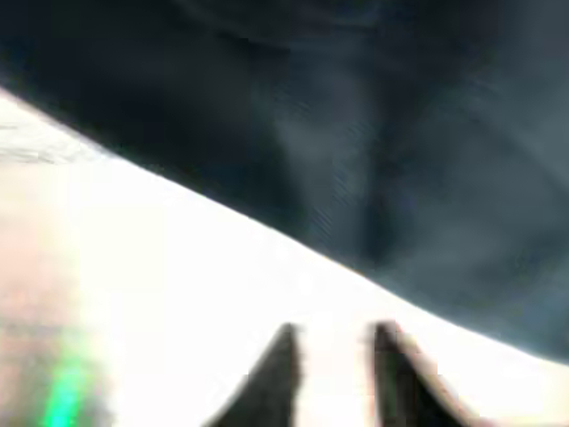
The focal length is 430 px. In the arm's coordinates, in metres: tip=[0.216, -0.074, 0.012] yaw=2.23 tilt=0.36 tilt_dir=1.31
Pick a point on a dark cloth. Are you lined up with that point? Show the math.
Dark cloth: at (439, 125)
Where the gripper would land: (309, 248)
Offset right in the image ≈ 0.030 m
Offset up in the image ≈ 0.037 m
Image right, in the arm's axes = (cos(yaw), sin(yaw)) = (cos(2.23), sin(2.23)) = (-0.612, 0.790)
Image up, in the arm's axes = (-sin(yaw), cos(yaw)) = (-0.790, -0.612)
Move = offset right · image right + offset up · image up = 0.030 · (-0.612, 0.790) + 0.037 · (-0.790, -0.612) = (-0.048, 0.001) m
New position = tip + move = (0.216, -0.074) + (-0.048, 0.001) = (0.168, -0.073) m
Length of the move = √((-0.048)² + 0.001²) = 0.048 m
Lined up (within 0.02 m)? 0.048 ≥ 0.02, so no
